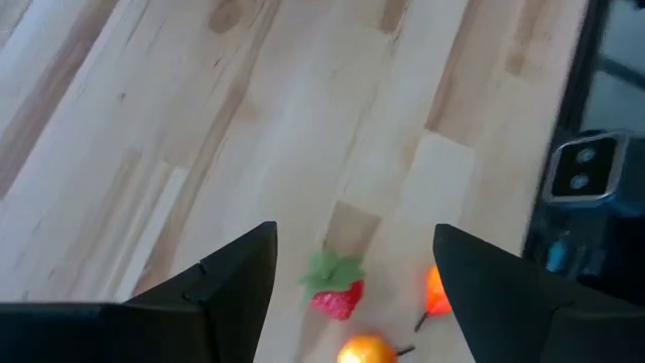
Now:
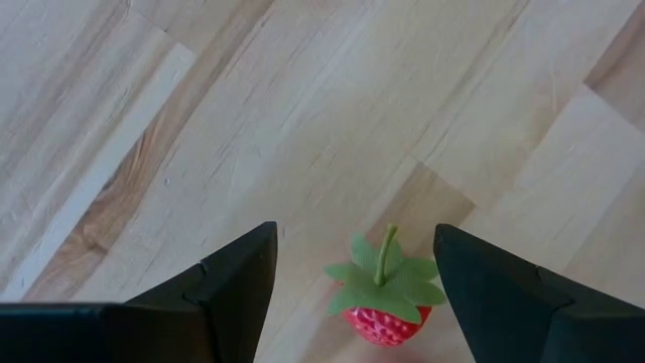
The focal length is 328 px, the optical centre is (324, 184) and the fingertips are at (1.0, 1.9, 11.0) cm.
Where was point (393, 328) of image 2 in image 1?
[340, 300]
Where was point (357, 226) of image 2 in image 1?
[310, 250]
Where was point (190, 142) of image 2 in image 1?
[193, 226]
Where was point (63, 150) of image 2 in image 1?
[116, 247]
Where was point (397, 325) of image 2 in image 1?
[341, 297]
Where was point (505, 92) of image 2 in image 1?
[379, 144]
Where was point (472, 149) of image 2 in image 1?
[369, 184]
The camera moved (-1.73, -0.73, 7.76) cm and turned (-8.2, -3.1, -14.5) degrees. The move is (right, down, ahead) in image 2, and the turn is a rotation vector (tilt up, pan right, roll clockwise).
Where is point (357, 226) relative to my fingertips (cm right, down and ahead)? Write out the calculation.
Same point in image 1: (310, 250)
Lens distortion: small
Corrected for the turn = (310, 250) rotated by (8.2, 3.1, 14.5) degrees = (318, 199)
Disparity in x = 318 - 357 = -39 px
Pixels from centre = 318 - 324 = -6 px
Depth = (focal length * move right - pixels from centre * move ahead) / disparity = (328 * (-1.73) - (-6) * 7.76) / (-39) = (-567.44 - (-46.56)) / (-39) = -520.88 / (-39) = 13.4 cm
Right of the camera = (x - centre x) * depth / focal length = (357 - 324) * 13.4 / 328 = 1.3 cm
Down from the camera = (y - centre y) * depth / focal length = (226 - 184) * 13.4 / 328 = 1.7 cm
Offset = (right, down, depth) - fingertips = (1.3, 1.7, 13.4) - (1.0, 1.9, 11.0) = (0.3, -0.2, 2.4) cm
Between the fingers? no
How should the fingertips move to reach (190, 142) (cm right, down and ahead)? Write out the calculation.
Same point in image 1: (193, 226)
Lens distortion: small
Corrected for the turn = (193, 226) rotated by (8.2, 3.1, 14.5) degrees = (213, 148)
Disparity in x = 213 - 190 = 23 px
Pixels from centre = 213 - 324 = -111 px
Depth = (focal length * move right - pixels from centre * move ahead) / disparity = (328 * (-1.73) - (-111) * 7.76) / 23 = (-567.44 - (-861.36)) / 23 = 293.92 / 23 = 12.8 cm
Right of the camera = (x - centre x) * depth / focal length = (190 - 324) * 12.8 / 328 = -5.2 cm
Down from the camera = (y - centre y) * depth / focal length = (142 - 184) * 12.8 / 328 = -1.6 cm
Offset = (right, down, depth) - fingertips = (-5.2, -1.6, 12.8) - (1.0, 1.9, 11.0) = (-6.2, -3.5, 1.8) cm
Between the fingers? no
